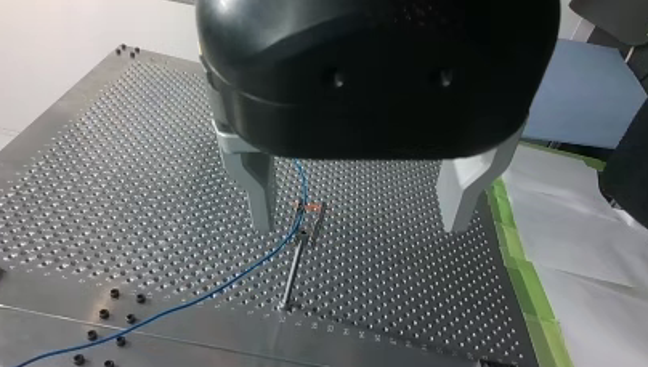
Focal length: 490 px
Hey, which is nearer the camera, the spot at (111, 281) or the spot at (570, 154)?
Options: the spot at (111, 281) | the spot at (570, 154)
the spot at (111, 281)
Hey, which is nearer the camera, the spot at (138, 302) or the spot at (16, 64)?
Options: the spot at (138, 302) | the spot at (16, 64)
the spot at (138, 302)
Hey, which is nearer the camera, the spot at (576, 282) or the spot at (554, 159)?
Options: the spot at (554, 159) | the spot at (576, 282)
the spot at (576, 282)
Along the viewing direction, how far away is the spot at (212, 193)?
Options: 202 mm | 752 mm | 390 mm | 105 mm
752 mm
Checking: how far is the spot at (138, 302) from the spot at (212, 193)?
Options: 115 mm | 29 mm | 229 mm | 58 mm
229 mm
